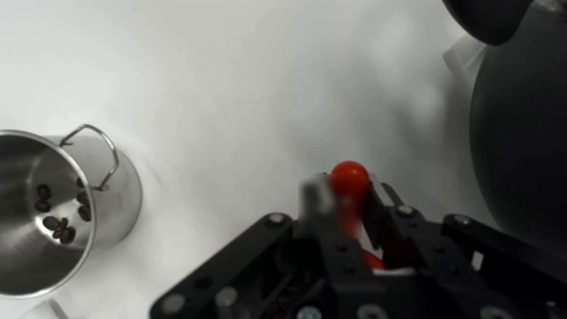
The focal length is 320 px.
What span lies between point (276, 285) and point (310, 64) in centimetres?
16.4

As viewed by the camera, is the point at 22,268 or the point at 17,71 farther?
the point at 17,71

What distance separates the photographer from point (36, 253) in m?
0.221

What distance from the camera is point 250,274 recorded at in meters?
0.097

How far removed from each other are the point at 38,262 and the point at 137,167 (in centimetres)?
8.6

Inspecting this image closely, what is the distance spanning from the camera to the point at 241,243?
106 millimetres

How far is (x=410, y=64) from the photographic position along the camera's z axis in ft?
0.759

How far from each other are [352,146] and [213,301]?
173 mm

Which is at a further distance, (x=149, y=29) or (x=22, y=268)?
(x=149, y=29)

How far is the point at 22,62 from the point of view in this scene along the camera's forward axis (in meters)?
0.244

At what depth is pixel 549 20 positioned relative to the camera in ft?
0.458

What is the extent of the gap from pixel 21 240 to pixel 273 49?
0.220 meters

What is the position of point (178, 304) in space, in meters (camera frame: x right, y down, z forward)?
(-0.026, 0.037, 0.082)

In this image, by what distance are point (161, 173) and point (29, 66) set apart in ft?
0.417

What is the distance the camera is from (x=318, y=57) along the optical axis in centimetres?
23.3

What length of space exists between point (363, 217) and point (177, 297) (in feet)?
0.346

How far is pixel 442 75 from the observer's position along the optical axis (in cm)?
23.1

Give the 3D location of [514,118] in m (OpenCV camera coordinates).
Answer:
(0.112, -0.020, 0.158)

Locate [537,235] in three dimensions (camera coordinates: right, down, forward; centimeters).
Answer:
(12.3, 3.7, 15.7)

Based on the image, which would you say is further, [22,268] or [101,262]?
[101,262]

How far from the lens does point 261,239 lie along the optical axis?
10.8 cm
